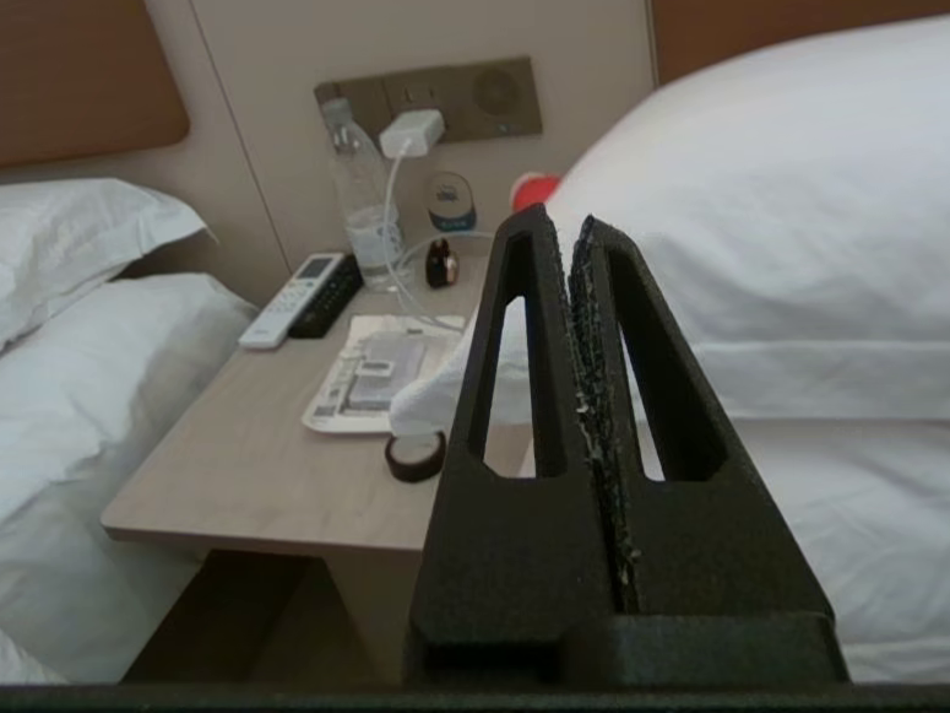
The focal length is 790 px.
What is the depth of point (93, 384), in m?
0.863
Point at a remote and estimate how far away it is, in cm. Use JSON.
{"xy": [266, 334], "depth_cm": 98.3}
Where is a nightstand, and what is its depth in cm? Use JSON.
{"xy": [249, 484], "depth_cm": 75.8}
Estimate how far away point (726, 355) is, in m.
0.489
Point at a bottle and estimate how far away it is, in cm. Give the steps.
Position in the image: (358, 171)
Opposite edges: (339, 99), (391, 289)
Size in the image = √((391 - 339)² + (289 - 99)²) = 197 px
Actual size ≈ 24.8 cm
Depth = focal length × actual size / size in the image = 790 × 24.8 / 197 = 99.5 cm
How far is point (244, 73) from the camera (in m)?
0.989
